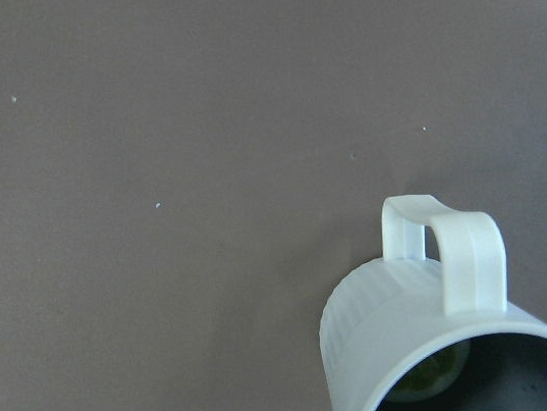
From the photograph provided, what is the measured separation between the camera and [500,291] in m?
0.137

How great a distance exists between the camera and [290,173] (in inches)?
8.49

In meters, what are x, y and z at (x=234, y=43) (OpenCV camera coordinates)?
(-0.017, -0.071, 0.209)

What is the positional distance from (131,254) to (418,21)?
165 millimetres

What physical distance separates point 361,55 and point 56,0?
0.134 metres

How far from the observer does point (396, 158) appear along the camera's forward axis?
0.216 m

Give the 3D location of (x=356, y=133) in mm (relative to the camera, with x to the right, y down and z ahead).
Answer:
(37, -33, 214)

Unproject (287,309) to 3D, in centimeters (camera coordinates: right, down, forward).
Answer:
(0.7, 4.9, 22.3)

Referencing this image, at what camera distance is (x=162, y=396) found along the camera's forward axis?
22.7cm

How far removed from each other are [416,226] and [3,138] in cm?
18.6

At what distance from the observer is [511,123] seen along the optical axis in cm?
21.5

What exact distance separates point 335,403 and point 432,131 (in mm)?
125

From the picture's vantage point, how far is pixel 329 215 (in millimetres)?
218

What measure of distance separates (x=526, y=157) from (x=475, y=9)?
0.230 ft

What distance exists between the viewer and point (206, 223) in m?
0.218

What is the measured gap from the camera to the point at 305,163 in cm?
21.5

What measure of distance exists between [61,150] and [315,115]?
11.5 cm

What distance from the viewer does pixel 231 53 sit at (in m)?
0.209
